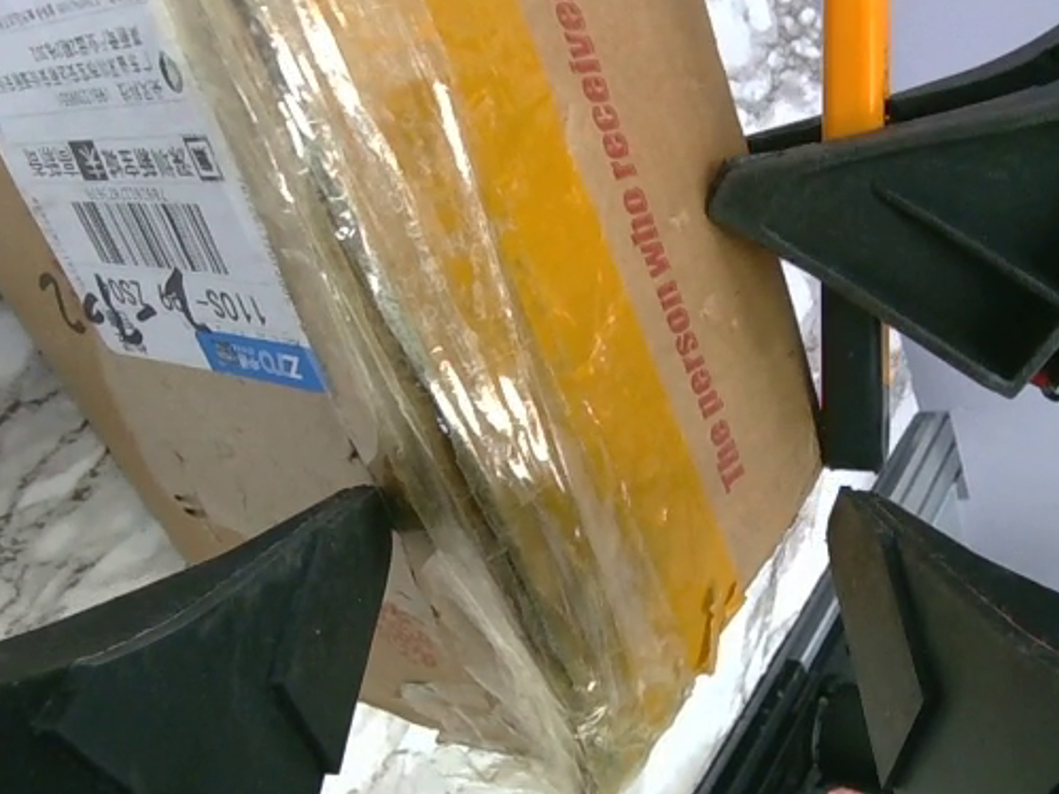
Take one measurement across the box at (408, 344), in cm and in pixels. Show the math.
True size ≈ 19.1 cm
Endpoints: (39, 344), (799, 344)
Apparent size = 799 - 39 = 760 px
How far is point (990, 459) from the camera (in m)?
0.717
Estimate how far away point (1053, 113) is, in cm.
16.4
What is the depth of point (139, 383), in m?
0.184
